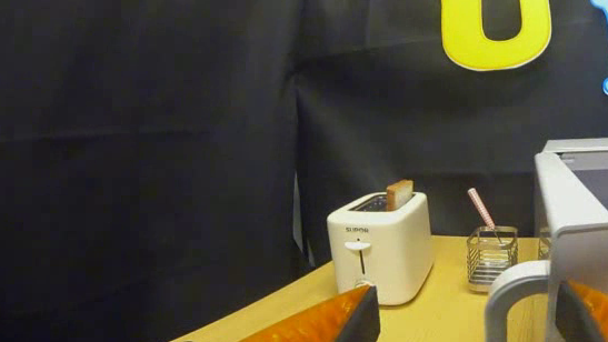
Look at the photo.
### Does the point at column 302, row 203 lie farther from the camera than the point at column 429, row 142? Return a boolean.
true

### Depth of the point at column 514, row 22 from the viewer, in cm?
65.8

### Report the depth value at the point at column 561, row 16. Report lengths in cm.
57.8

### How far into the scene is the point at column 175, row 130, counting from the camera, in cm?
84.3

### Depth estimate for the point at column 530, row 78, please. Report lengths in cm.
64.9

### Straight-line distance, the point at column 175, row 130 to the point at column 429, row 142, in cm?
62.5

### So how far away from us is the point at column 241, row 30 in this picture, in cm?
94.7

